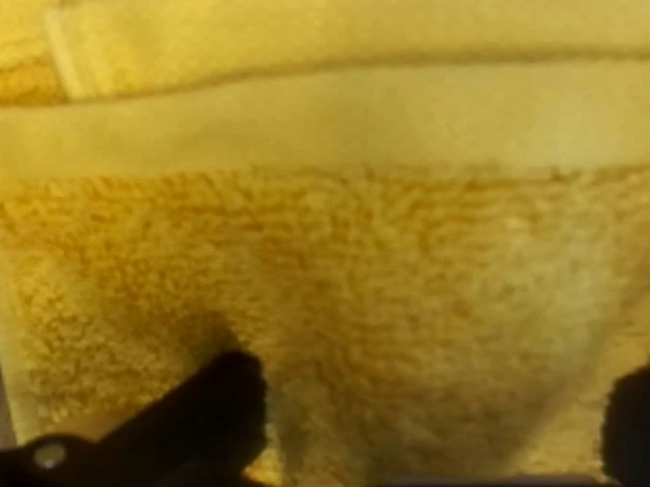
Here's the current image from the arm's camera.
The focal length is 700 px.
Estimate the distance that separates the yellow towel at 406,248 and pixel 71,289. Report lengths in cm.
About 6 cm.

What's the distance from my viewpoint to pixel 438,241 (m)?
About 0.12 m.

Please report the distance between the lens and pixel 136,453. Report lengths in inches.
About 4 in.

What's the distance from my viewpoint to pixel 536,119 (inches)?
About 4 in.

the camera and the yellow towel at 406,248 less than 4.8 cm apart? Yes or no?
No.

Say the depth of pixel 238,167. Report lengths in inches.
About 5 in.

